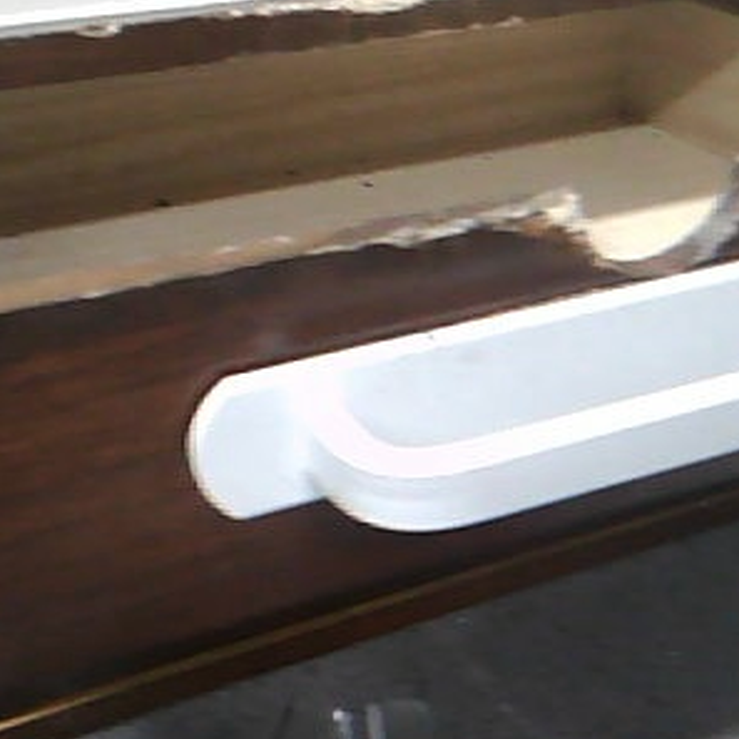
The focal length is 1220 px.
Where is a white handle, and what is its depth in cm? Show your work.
Position in the image: (483, 419)
Opposite edges: (602, 293), (644, 475)
Size in the image = √((644 - 602)² + (475 - 293)²) = 187 px
Physical size ≈ 3.7 cm
Depth = focal length × physical size / size in the image = 1220 × 3.7 / 187 = 24.1 cm
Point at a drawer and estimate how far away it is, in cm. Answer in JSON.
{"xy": [240, 342], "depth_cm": 22.4}
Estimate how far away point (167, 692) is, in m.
0.399
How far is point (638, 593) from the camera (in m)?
0.446
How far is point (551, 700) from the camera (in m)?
0.399
